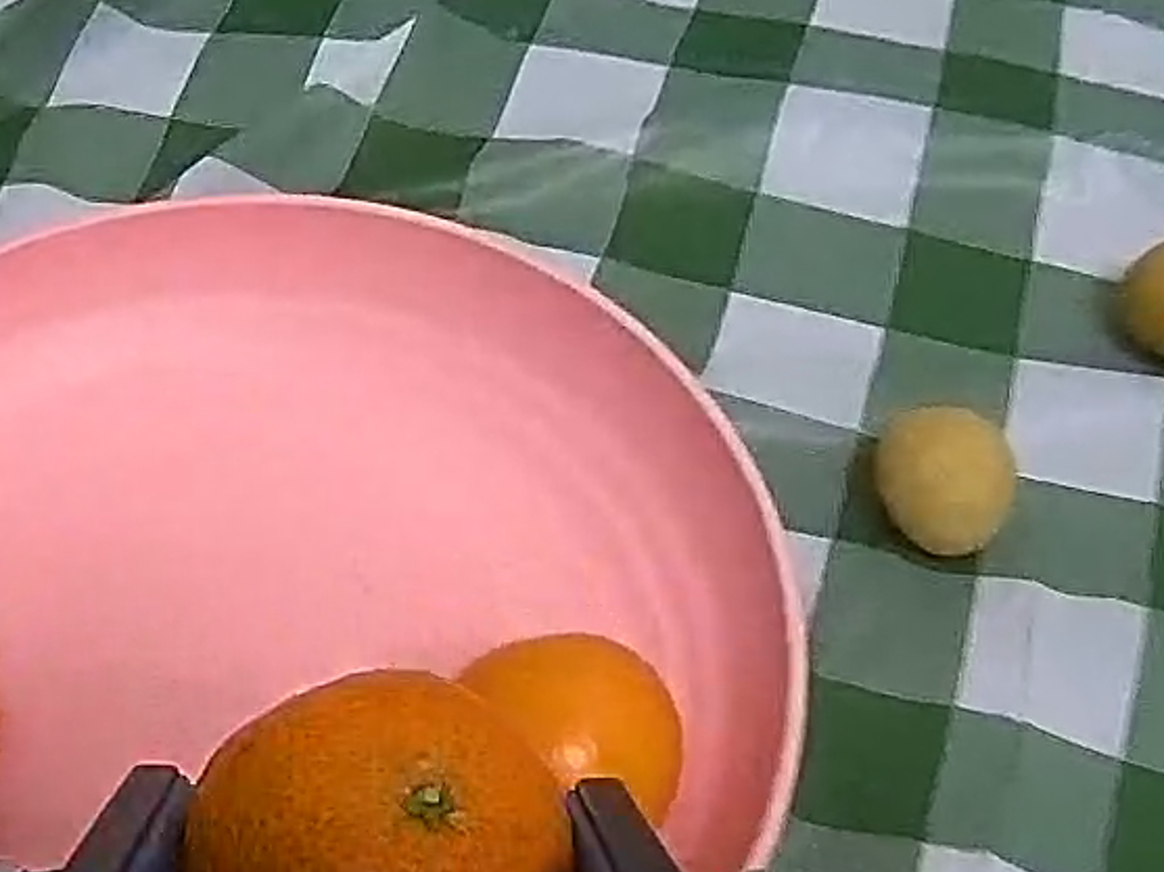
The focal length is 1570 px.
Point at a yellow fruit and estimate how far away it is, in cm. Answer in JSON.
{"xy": [937, 463], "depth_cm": 26.6}
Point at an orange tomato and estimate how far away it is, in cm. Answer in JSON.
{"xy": [600, 718], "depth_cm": 22.0}
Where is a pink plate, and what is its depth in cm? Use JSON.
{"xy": [228, 452], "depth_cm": 29.0}
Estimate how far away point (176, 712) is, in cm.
26.0
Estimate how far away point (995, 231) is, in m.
0.314
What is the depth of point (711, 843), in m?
0.219
